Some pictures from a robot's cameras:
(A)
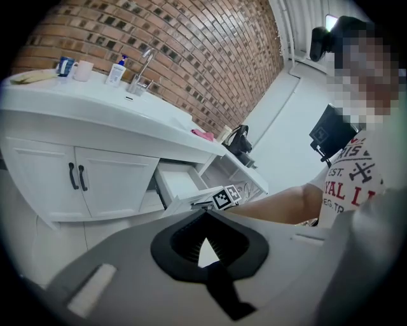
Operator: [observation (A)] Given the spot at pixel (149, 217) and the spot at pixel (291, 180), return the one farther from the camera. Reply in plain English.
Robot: My answer is the spot at pixel (291, 180).
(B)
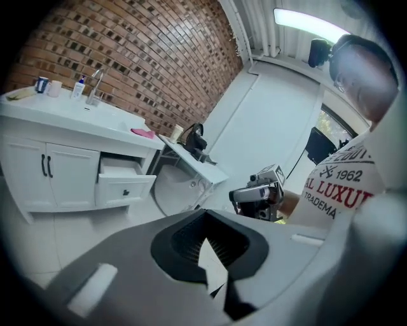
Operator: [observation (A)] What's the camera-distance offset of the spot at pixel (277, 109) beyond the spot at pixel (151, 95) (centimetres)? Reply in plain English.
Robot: Roughly 62.2 centimetres farther from the camera.
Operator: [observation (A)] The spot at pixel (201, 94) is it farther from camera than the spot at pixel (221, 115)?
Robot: No
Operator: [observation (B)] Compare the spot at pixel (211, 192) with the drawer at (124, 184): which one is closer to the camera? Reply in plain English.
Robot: The nearer one is the drawer at (124, 184).
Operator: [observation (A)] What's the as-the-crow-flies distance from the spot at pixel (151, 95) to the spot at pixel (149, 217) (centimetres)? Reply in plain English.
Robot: They're about 98.4 centimetres apart.
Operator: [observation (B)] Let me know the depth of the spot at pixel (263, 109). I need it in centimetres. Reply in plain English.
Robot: 124.9 centimetres, roughly.
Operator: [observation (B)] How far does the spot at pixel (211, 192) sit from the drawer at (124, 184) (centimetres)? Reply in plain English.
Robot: Close to 93.2 centimetres.
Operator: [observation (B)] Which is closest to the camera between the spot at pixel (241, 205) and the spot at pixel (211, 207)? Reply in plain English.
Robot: The spot at pixel (241, 205).
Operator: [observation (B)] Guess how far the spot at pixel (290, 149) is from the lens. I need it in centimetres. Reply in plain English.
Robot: 104.2 centimetres or so.
